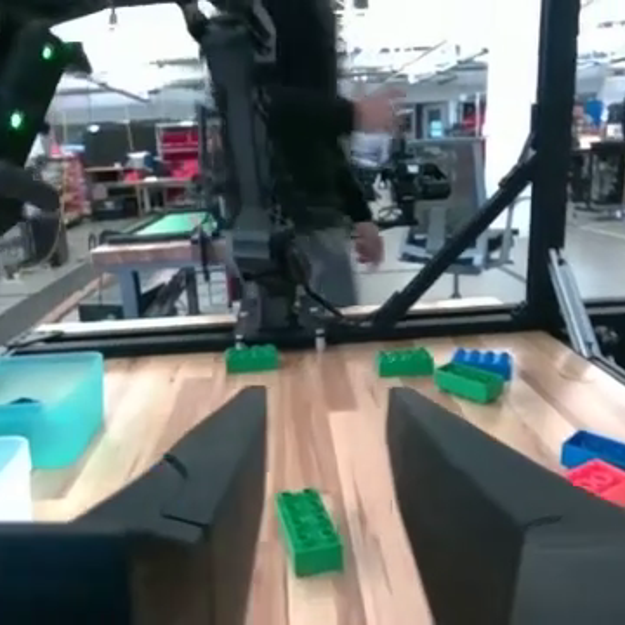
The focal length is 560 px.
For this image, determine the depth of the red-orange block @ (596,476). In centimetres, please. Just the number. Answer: 39
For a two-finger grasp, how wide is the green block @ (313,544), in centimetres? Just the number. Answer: 3
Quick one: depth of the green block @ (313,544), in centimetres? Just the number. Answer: 35
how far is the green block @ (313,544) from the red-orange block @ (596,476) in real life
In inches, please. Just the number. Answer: 8
